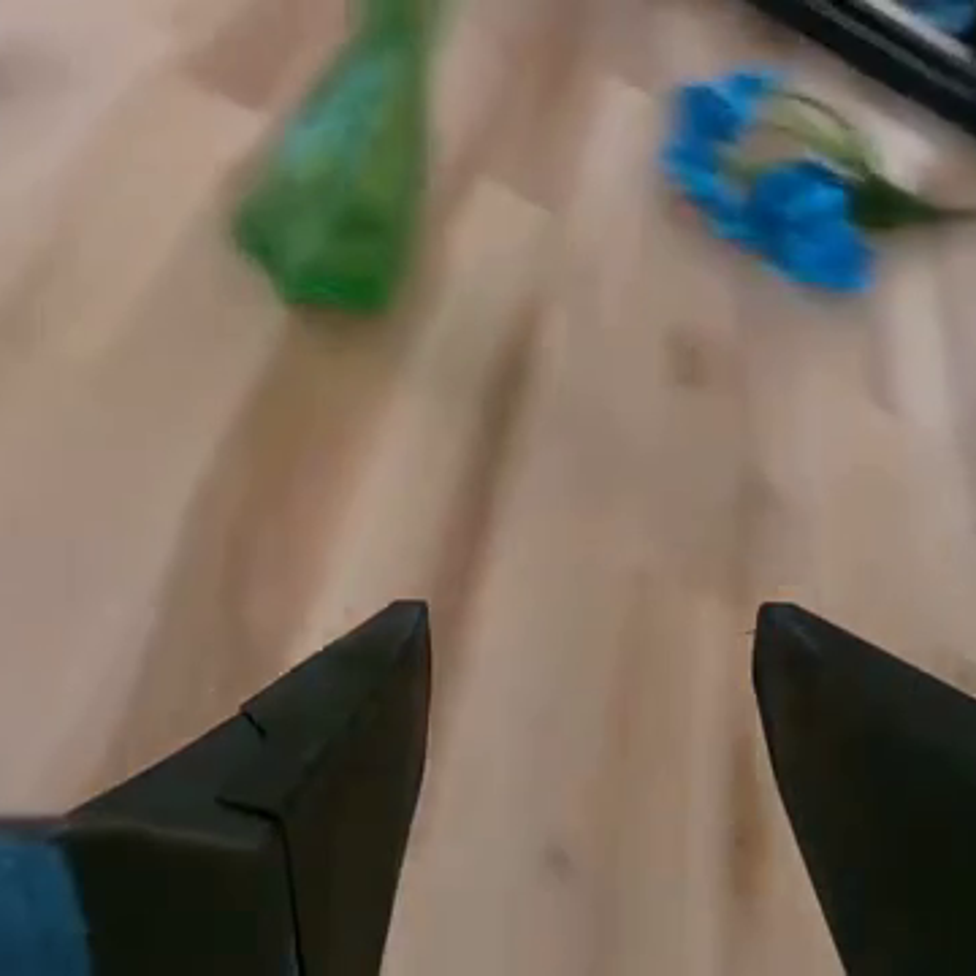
* **Wrist camera up/down from the gripper's centerline toward the green vase at x=340, y=188:** Up.
* **axial distance tip to the green vase at x=340, y=188:** 19.3 cm.
* **left or right from the fingertips to the green vase at x=340, y=188:** Left.
